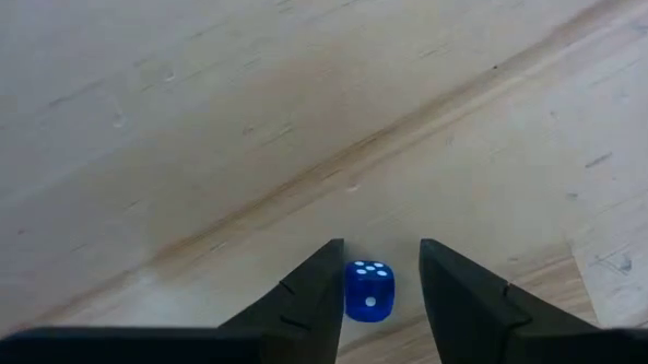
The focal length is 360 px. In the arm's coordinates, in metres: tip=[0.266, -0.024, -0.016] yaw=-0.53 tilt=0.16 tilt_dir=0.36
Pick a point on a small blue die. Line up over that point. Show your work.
Small blue die: pixel (369, 293)
Where the gripper would land: (384, 250)
Gap right in the image ≈ -0.005 m
Gap up in the image ≈ -0.009 m
Image right, in the arm's axes = (cos(yaw), sin(yaw)) = (cos(-0.53), sin(-0.53)) = (0.863, -0.506)
Image up, in the arm's axes = (-sin(yaw), cos(yaw)) = (0.506, 0.863)
Move = gap right × image right + gap up × image up = -0.005 × (0.863, -0.506) + (-0.009) × (0.506, 0.863) = (-0.009, -0.005) m
New position = tip + move = (0.266, -0.024) + (-0.009, -0.005) = (0.257, -0.029) m
Distance to move = √((-0.009)² + (-0.005)²) = 0.010 m
Lined up to begin with (within 0.02 m)? 0.010 < 0.02, so yes
